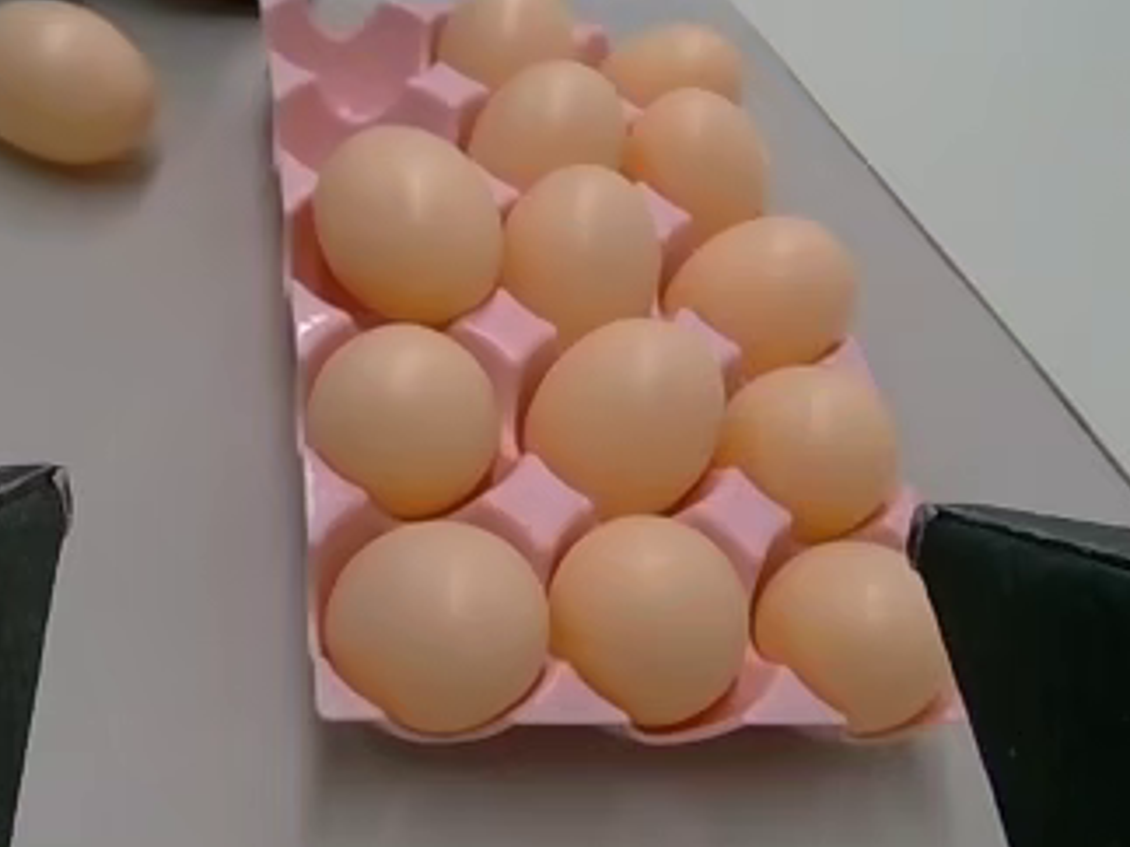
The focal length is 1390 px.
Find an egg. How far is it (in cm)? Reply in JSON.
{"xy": [432, 628], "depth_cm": 24.3}
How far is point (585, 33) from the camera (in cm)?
40.7
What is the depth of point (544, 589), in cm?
25.7
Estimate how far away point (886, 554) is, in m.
0.281
